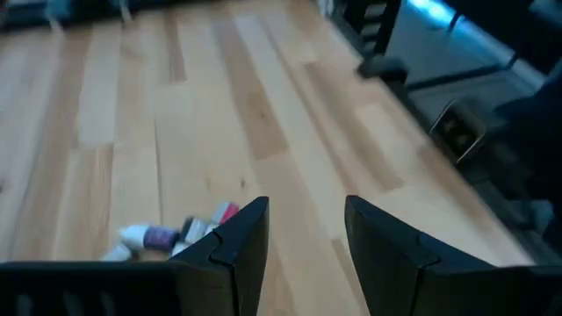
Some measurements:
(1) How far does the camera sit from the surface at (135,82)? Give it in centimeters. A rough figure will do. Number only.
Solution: 37
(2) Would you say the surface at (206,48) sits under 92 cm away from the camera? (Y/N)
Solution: Y
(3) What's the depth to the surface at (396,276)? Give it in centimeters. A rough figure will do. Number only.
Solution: 7
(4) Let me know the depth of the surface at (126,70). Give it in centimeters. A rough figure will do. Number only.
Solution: 38
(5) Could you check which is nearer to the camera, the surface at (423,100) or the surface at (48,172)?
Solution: surface at (48,172)
